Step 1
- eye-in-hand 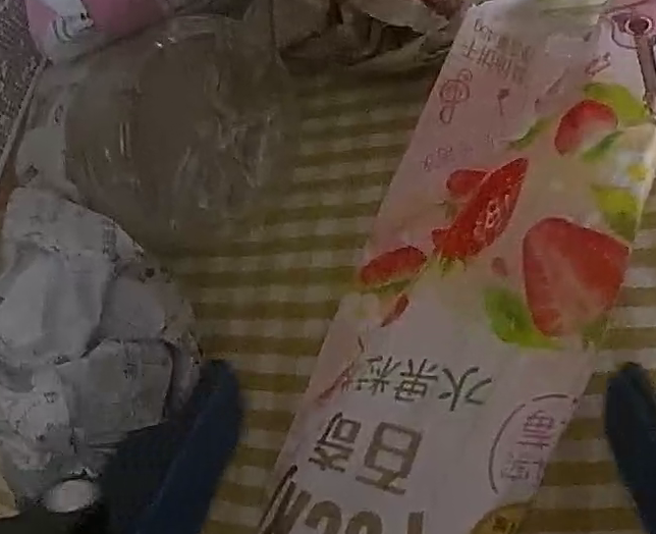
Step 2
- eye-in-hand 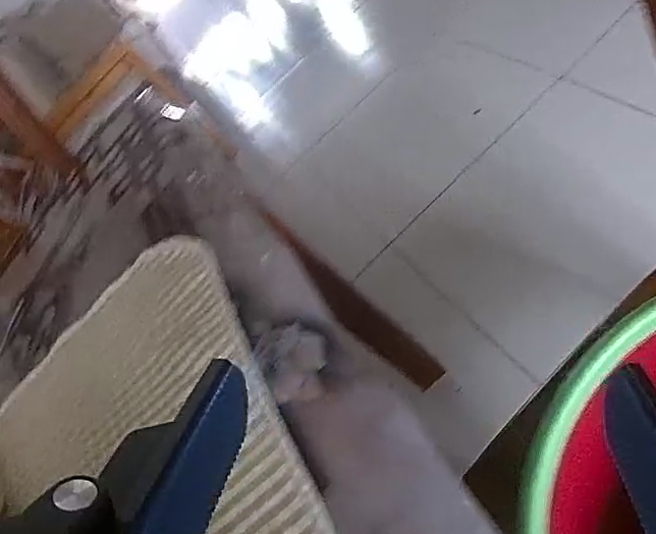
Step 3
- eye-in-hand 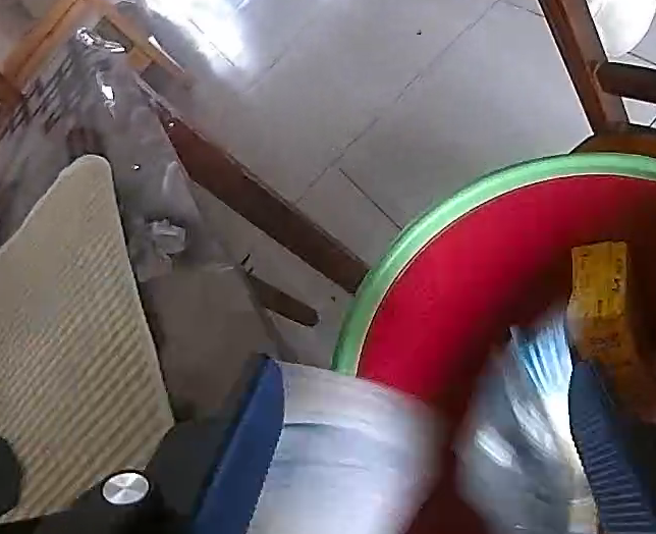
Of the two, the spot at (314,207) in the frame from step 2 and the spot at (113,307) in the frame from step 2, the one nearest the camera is the spot at (113,307) in the frame from step 2.
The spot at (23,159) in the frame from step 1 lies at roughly 18.2 centimeters from the camera.
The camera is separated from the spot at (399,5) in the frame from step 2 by 217.0 centimeters.
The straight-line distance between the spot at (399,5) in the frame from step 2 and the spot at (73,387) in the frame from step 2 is 207.2 centimeters.
